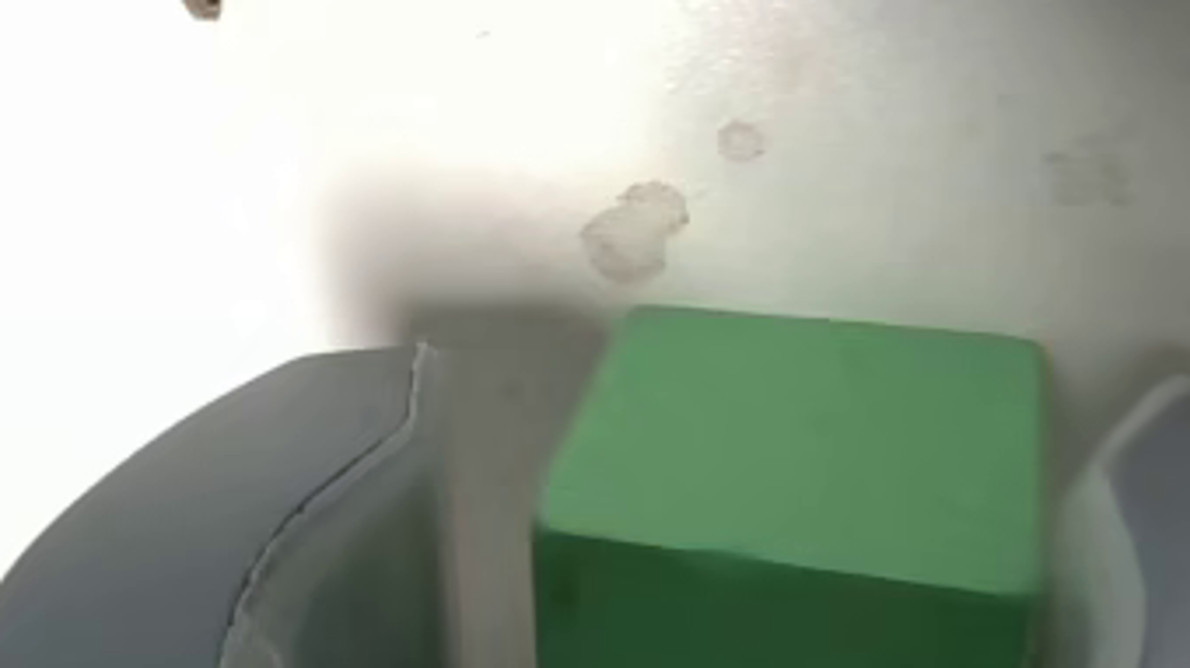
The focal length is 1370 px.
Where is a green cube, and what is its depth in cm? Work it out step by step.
Position in the image: (792, 512)
Endpoints: (536, 584), (1035, 626)
Apparent span = √((1035 - 536)² + (626 - 584)²) = 501 px
Physical span ≈ 3.9 cm
Depth = focal length × physical span / apparent span = 1370 × 3.9 / 501 = 10.7 cm
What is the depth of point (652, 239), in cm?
13.8
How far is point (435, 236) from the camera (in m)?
0.15
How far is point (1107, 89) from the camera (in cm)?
11.6
